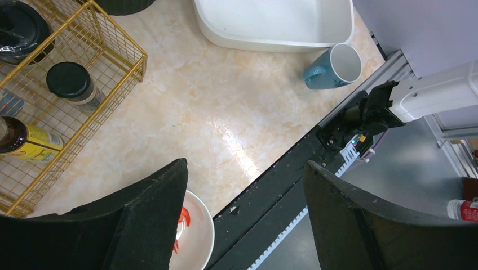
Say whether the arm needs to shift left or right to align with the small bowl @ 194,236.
That's left.
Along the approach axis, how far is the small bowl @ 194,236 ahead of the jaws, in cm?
5.0 centimetres from the fingertips.
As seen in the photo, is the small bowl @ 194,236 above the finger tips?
No.
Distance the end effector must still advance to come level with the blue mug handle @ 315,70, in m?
Approx. 0.322 metres.
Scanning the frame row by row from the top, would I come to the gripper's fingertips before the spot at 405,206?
Yes.
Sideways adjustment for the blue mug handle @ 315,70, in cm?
Around 14.2 centimetres right.
